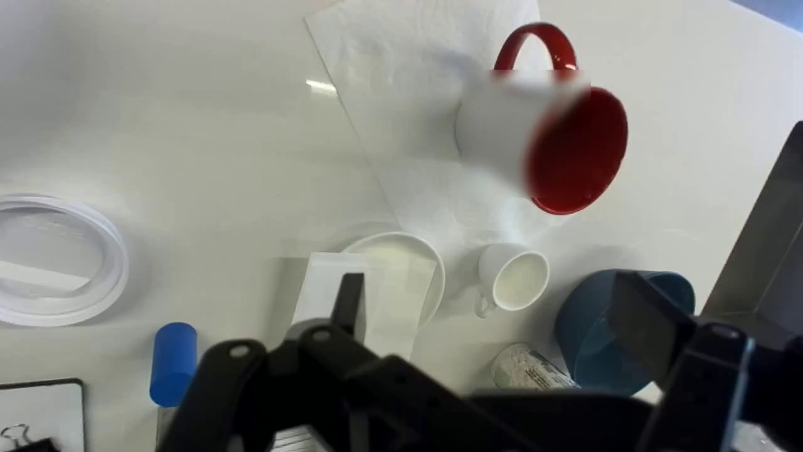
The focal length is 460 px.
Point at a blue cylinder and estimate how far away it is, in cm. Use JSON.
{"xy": [171, 369], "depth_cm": 31.3}
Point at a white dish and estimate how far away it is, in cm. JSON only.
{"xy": [386, 243], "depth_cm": 40.1}
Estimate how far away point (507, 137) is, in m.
0.316
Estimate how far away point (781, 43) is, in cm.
50.3
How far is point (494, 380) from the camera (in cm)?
52.2
